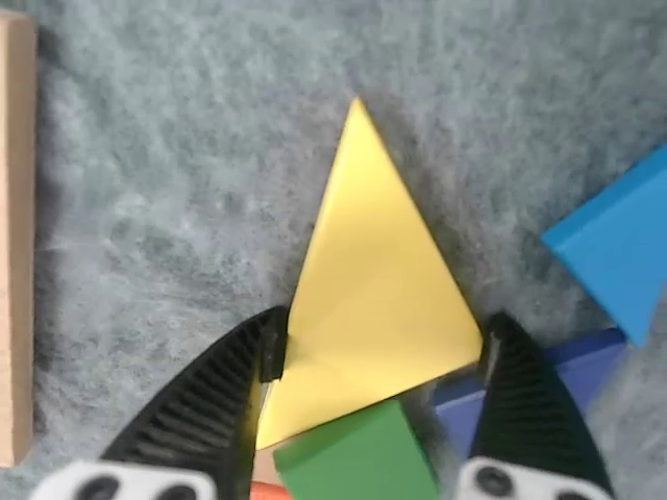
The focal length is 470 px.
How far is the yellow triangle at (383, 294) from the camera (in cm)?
10.8
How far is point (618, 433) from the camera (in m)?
0.133
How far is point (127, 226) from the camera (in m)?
0.108
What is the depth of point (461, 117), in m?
0.094
